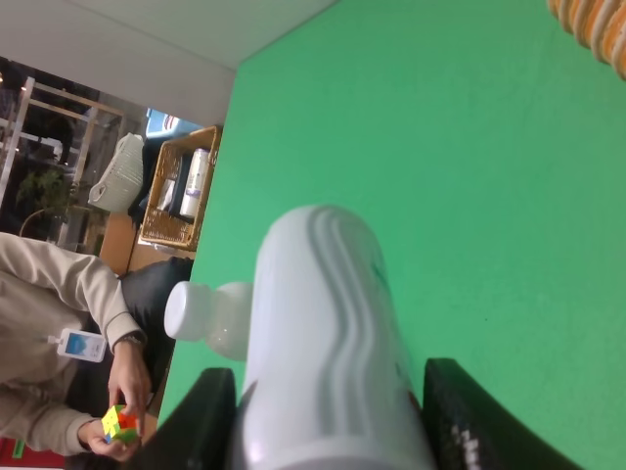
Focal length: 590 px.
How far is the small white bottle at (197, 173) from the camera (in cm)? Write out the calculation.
Physical size ≈ 15.8 cm
Edges: (186, 216), (204, 149)
Apparent size = sqrt((204 - 186)^2 + (216 - 149)^2) = 69 px
Depth = focal length * physical size / apparent size = 590 * 15.8 / 69 = 135.1 cm
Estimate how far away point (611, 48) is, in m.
0.292
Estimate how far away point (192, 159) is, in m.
1.423
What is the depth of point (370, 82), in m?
0.553
